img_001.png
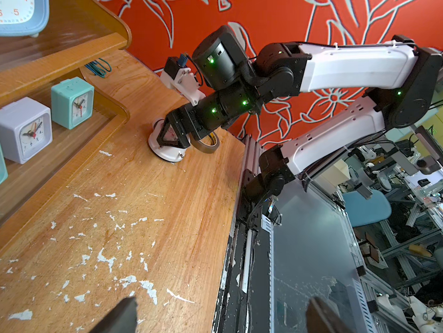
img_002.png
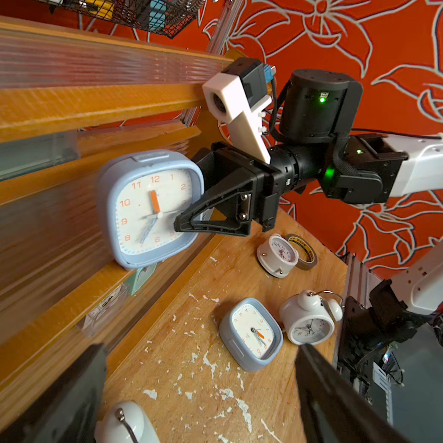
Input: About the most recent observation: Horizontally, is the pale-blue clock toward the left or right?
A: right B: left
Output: B: left
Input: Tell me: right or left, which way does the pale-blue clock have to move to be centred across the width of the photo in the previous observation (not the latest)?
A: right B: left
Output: A: right
